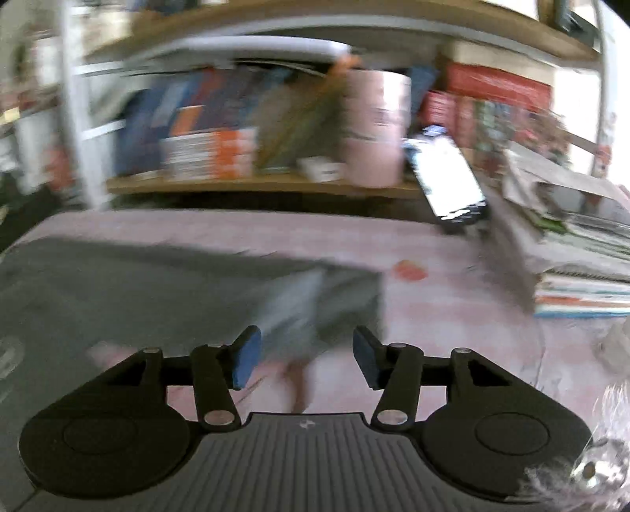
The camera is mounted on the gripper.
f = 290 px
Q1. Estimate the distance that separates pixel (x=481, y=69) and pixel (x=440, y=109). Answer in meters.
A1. It comes to 0.109 m.

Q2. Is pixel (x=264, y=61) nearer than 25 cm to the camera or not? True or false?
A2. false

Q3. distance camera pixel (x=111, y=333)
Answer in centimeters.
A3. Around 22.7 cm.

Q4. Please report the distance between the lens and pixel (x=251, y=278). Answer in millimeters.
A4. About 281 mm.

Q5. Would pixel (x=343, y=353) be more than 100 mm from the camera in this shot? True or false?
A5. true

